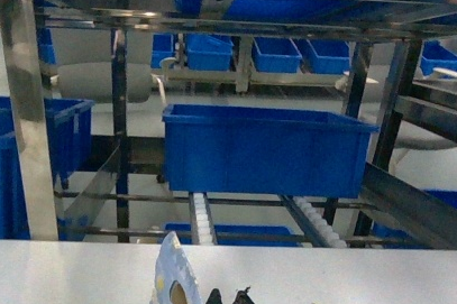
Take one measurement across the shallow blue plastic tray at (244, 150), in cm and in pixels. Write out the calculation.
Actual span ~ 43.8 cm
Edge pixels: (165, 147), (365, 155)
Apparent span = sqrt((365 - 165)**2 + (155 - 147)**2) = 200 px
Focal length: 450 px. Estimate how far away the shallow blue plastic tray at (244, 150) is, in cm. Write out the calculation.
Depth = focal length * actual span / apparent span = 450 * 43.8 / 200 = 98.5 cm
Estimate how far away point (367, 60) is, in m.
1.133
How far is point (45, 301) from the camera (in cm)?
50.7
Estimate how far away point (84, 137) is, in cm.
114.9
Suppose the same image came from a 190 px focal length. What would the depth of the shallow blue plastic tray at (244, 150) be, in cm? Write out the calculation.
Depth = focal length * actual span / apparent span = 190 * 43.8 / 200 = 41.6 cm
